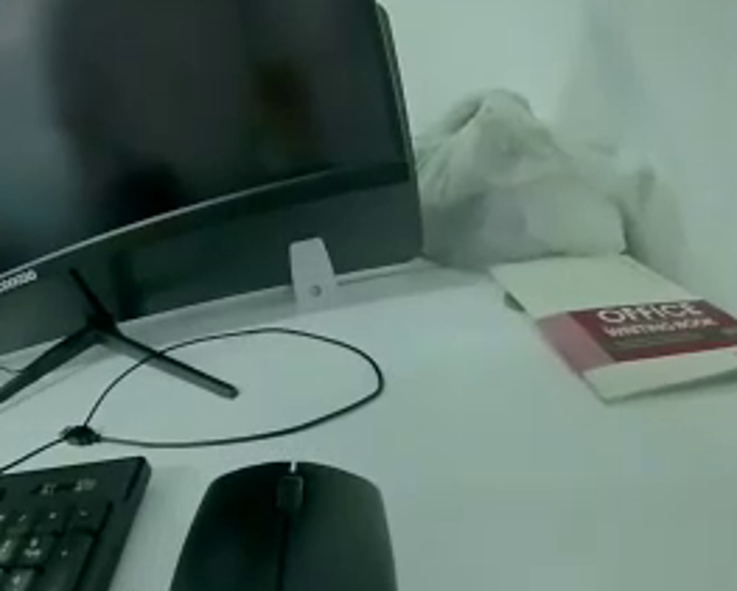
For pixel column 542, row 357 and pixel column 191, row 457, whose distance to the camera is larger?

pixel column 542, row 357

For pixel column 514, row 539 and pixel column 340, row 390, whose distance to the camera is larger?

pixel column 340, row 390

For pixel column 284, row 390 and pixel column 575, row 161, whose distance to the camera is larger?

pixel column 575, row 161

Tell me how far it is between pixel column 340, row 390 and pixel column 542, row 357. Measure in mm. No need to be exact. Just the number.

125

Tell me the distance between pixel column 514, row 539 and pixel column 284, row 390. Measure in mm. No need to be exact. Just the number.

164

